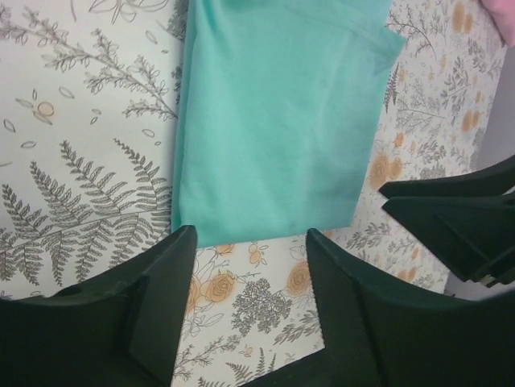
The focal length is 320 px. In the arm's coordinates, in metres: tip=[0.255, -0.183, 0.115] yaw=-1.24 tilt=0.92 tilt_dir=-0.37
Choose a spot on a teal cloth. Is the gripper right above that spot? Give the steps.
Teal cloth: at (285, 80)
Where the gripper would land: (160, 197)
Error right in the image ~ 0.103 m
Error up in the image ~ 0.086 m
Image right, in the arm's axes = (cos(yaw), sin(yaw)) = (cos(-1.24), sin(-1.24)) = (0.325, -0.946)
Image up, in the arm's axes = (-sin(yaw), cos(yaw)) = (0.946, 0.325)
Move = error right * image right + error up * image up = 0.103 * (0.325, -0.946) + 0.086 * (0.946, 0.325) = (0.115, -0.069) m
New position = tip + move = (0.255, -0.183) + (0.115, -0.069) = (0.370, -0.252) m
Distance to move = sqrt(0.115**2 + (-0.069)**2) = 0.134 m
Lined up (within 0.02 m)? 0.134 >= 0.02, so no
